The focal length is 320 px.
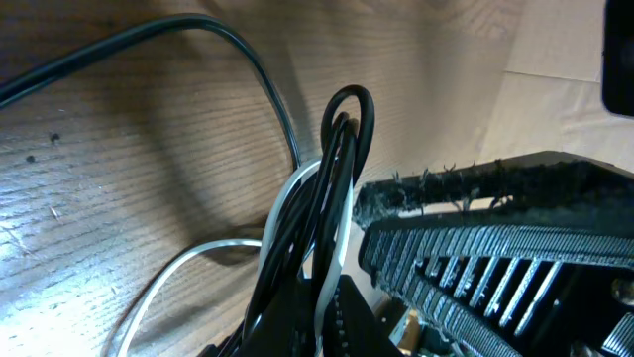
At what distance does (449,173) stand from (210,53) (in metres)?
0.102

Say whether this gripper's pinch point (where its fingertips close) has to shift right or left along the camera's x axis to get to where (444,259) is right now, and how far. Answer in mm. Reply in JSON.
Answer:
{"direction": "right", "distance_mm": 35}

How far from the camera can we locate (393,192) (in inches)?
4.40

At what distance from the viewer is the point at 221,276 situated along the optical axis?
0.174 m

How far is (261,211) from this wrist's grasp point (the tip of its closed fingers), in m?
0.096

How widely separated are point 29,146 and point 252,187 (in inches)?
3.73

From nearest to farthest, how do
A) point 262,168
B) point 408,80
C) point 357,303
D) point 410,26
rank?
1. point 357,303
2. point 262,168
3. point 410,26
4. point 408,80

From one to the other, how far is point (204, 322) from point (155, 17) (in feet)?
0.489

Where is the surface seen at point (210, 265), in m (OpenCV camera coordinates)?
(-0.056, 0.044, 0.165)

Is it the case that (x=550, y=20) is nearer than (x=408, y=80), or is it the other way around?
(x=408, y=80)

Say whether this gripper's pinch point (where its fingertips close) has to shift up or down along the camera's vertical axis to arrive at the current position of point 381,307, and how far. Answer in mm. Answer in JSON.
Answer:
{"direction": "down", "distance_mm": 153}

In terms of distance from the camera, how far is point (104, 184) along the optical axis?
0.111 m

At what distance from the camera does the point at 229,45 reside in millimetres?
134

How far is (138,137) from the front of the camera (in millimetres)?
116

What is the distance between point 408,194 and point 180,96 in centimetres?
9.3

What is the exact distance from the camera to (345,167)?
0.098m

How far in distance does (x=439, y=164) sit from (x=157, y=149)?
0.452 m

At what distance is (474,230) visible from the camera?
0.266 feet

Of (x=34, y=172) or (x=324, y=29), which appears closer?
(x=34, y=172)

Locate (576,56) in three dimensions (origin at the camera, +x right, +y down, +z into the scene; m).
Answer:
(0.523, -0.250, 0.648)

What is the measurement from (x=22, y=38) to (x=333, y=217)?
0.315ft

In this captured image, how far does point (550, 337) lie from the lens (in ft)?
0.277

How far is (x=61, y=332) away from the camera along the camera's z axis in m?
0.115

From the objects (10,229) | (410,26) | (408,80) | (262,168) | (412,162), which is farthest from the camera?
(412,162)

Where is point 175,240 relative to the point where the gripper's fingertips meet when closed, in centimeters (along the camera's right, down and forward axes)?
(-6.3, -0.6, 4.8)

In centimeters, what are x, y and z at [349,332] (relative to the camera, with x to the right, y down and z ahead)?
(0.6, 3.0, 6.2)

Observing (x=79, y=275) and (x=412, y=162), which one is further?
(x=412, y=162)
